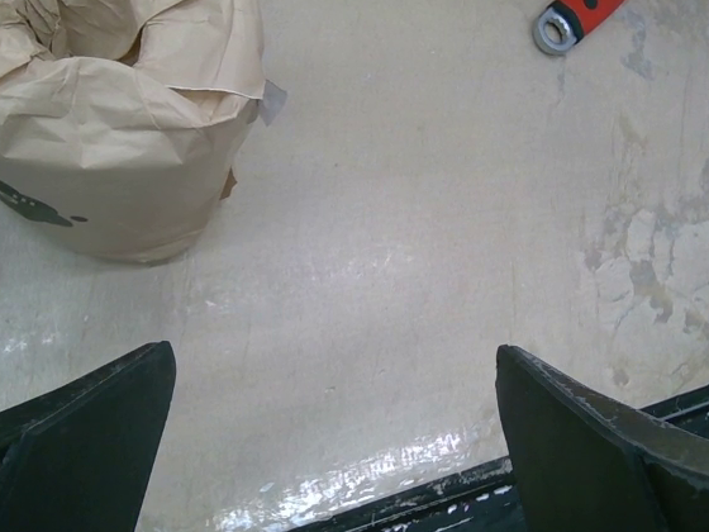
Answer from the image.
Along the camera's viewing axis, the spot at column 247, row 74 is 171 mm out.
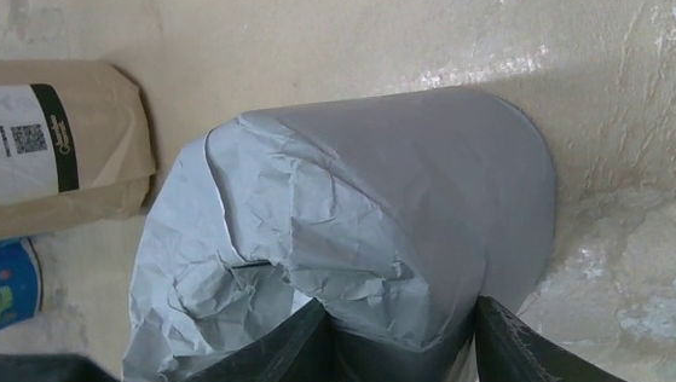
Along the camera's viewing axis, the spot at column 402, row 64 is 230 mm out.
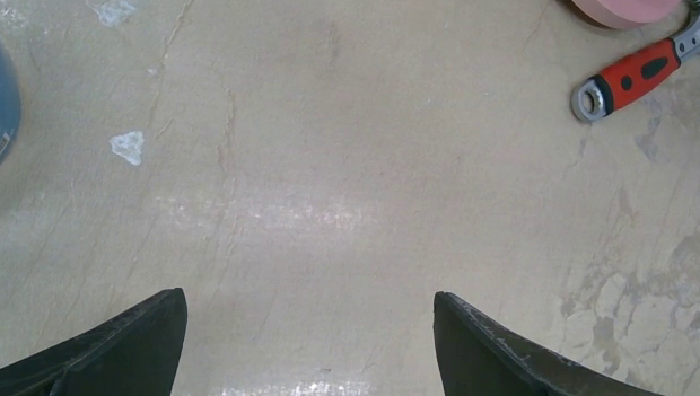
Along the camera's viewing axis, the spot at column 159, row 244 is 249 mm out.
